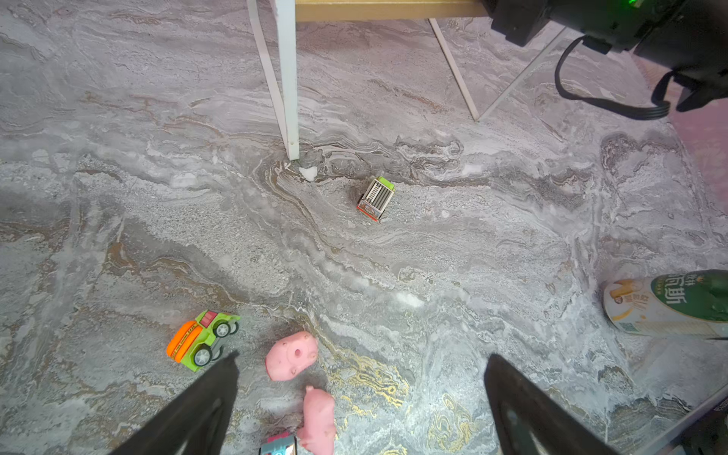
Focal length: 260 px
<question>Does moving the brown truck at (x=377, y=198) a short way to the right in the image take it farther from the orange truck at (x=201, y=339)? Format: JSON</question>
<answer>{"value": "yes"}</answer>
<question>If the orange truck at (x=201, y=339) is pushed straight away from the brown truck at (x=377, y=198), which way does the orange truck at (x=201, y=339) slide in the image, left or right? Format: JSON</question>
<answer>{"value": "left"}</answer>
